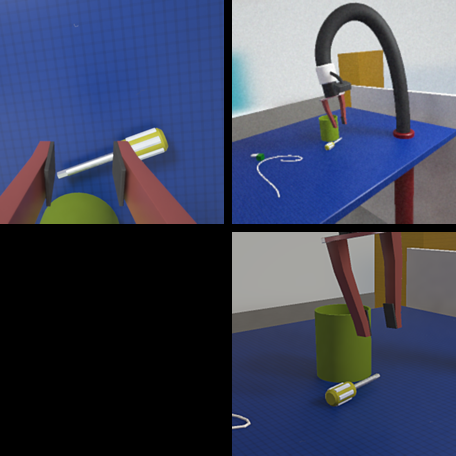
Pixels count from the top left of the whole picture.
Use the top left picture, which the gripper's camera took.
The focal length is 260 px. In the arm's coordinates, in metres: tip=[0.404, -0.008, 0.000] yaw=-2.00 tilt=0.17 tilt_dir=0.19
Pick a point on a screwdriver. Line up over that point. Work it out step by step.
Screwdriver: at (138, 142)
Where the gripper would land: (91, 121)
Gap right in the image ≈ 0.042 m
Gap up in the image ≈ -0.014 m
Image right, in the arm's axes = (cos(yaw), sin(yaw)) = (cos(-2.00), sin(-2.00)) = (-0.416, -0.909)
Image up, in the arm's axes = (-sin(yaw), cos(yaw)) = (0.909, -0.416)
Move = gap right · image right + gap up · image up = 0.042 · (-0.416, -0.909) + (-0.014) · (0.909, -0.416) = (-0.030, -0.032) m
Goal = tip + move = (0.404, -0.008) + (-0.030, -0.032) = (0.374, -0.040) m
Distance to move = √((-0.030)² + (-0.032)²) = 0.044 m
Lined up to begin with (within 0.02 m)? 0.044 ≥ 0.02, so no
